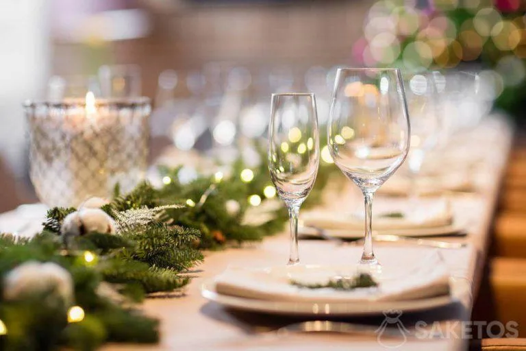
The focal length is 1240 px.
measured distance the blurred wine glass in background at x=422, y=123 to the silver cutlery at x=346, y=328 (centimetres): 85
the folded napkin at x=285, y=290 compared to the fork at x=392, y=239, nearer: folded napkin
distant one of the white dinner plate at x=320, y=307, the blurred wine glass in background at x=422, y=123: blurred wine glass in background
